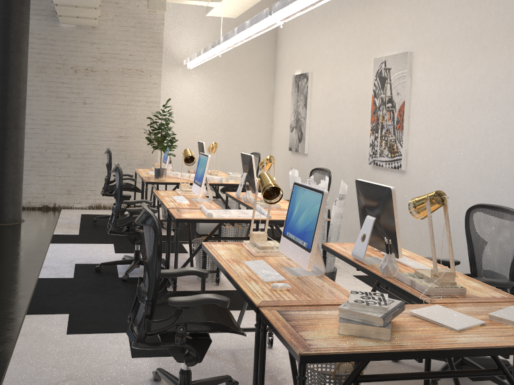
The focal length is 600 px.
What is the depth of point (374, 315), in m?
2.421
